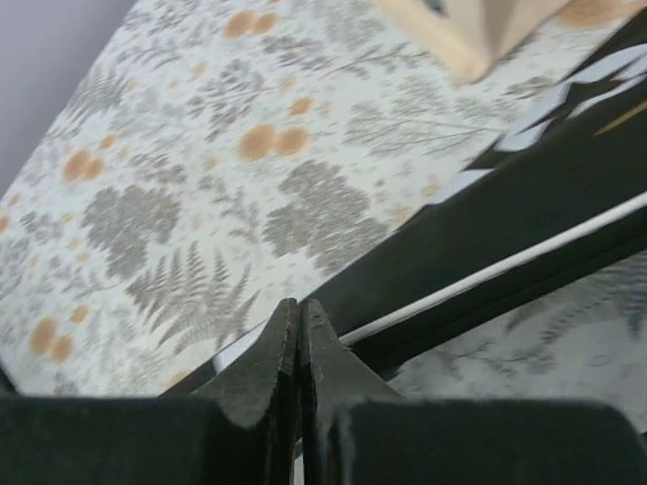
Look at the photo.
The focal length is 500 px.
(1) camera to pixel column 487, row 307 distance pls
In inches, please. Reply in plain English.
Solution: Somewhere near 5.5 inches.
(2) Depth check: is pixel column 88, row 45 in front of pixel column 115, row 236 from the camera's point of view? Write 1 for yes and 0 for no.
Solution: 0
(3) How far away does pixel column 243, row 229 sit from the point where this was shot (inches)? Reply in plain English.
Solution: I'd say 17.3 inches.
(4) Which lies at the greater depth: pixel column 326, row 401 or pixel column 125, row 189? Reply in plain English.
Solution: The more distant is pixel column 125, row 189.
